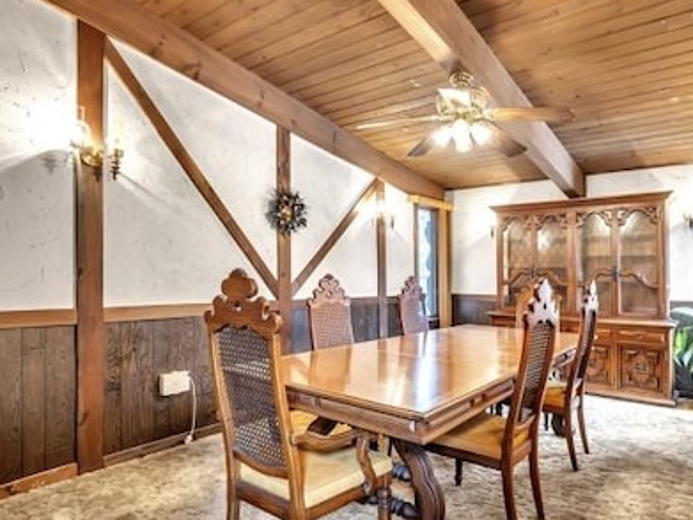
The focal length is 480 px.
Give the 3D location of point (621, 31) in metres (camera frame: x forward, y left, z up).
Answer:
(2.83, -1.67, 1.38)

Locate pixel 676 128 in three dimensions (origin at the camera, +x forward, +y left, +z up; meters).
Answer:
(3.94, -2.82, 1.11)

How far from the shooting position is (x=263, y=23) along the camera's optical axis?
3.30m

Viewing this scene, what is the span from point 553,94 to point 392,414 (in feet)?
9.97

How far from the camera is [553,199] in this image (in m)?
5.33

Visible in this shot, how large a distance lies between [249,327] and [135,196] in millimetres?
2202

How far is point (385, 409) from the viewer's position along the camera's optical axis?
64.0 inches

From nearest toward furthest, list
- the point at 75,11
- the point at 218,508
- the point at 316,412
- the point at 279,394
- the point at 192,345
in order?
the point at 279,394, the point at 316,412, the point at 218,508, the point at 75,11, the point at 192,345

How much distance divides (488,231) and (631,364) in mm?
2289

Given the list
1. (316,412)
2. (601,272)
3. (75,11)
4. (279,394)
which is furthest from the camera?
(601,272)

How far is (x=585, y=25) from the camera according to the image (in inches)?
111

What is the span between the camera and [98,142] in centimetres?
319

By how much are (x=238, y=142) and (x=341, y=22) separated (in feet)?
4.38

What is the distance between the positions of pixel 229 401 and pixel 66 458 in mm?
1870

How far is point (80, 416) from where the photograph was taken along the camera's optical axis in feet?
10.0

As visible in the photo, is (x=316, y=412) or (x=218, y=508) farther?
(x=218, y=508)

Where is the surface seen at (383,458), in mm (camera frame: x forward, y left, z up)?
(1899, -154, -807)

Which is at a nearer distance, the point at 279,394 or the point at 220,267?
the point at 279,394

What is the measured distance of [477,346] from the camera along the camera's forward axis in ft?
9.44

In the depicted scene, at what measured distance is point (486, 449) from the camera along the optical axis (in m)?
2.02

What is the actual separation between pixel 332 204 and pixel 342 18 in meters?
1.99

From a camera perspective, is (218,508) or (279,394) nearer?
(279,394)

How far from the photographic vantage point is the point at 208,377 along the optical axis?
149 inches
